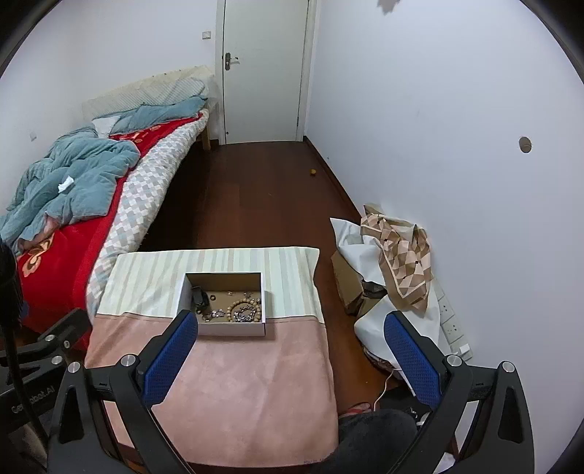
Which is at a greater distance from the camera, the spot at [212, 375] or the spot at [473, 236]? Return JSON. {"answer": "spot at [473, 236]"}
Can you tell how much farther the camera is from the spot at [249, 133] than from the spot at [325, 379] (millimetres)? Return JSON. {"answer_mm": 1807}
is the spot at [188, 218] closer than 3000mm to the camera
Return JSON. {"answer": true}
